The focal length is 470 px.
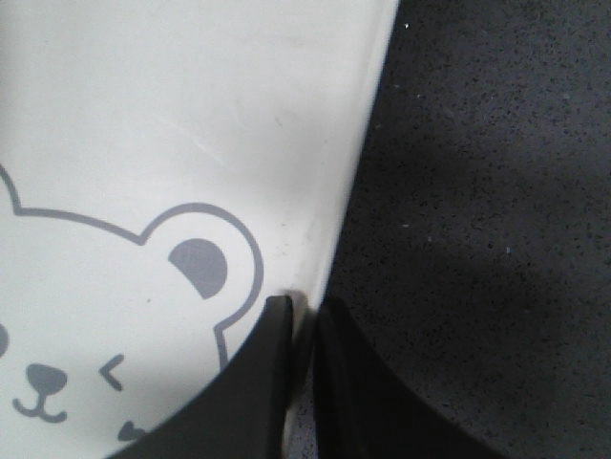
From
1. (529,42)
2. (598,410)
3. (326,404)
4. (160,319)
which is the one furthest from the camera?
(529,42)

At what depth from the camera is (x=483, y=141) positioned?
24.8 cm

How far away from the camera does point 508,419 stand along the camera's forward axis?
0.234 m

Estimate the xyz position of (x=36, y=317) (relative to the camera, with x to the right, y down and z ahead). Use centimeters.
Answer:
(-7.5, 3.0, 13.6)

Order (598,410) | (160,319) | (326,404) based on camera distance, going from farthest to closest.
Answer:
(598,410)
(160,319)
(326,404)

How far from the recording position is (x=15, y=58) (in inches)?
5.39

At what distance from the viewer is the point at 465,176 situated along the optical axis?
9.71 inches

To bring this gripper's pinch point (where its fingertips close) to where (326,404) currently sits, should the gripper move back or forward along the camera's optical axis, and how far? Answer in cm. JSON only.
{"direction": "back", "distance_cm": 3.6}

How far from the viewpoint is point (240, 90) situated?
13.4cm

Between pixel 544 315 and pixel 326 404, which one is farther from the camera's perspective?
pixel 544 315

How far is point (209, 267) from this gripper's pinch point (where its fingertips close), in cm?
3.3

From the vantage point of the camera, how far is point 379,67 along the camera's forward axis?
14.2 cm

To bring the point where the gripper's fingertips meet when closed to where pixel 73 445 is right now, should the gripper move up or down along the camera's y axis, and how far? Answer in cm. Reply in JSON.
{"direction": "down", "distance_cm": 3.5}

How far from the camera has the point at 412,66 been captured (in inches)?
10.03

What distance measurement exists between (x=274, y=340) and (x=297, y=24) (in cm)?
8.9

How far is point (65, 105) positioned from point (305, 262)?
0.266ft

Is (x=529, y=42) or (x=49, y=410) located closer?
(x=49, y=410)

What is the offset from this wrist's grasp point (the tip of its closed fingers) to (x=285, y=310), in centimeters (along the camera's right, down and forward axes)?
(-0.4, -0.8, -1.3)

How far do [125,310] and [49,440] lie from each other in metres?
0.043

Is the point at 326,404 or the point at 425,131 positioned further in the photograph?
the point at 425,131

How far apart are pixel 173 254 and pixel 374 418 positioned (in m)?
0.082

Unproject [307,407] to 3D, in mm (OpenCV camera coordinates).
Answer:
(2, 97, 237)

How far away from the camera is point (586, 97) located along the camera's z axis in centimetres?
24.9

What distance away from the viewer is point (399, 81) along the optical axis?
0.254m

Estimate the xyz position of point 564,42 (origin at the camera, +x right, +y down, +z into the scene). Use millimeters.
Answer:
(137, -90, 253)

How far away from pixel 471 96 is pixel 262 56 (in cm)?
15.4

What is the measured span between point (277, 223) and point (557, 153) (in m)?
0.182
